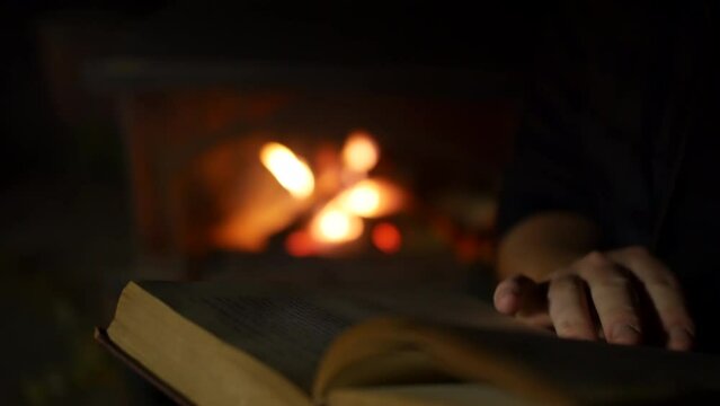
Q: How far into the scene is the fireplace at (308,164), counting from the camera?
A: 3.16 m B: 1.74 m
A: A: 3.16 m
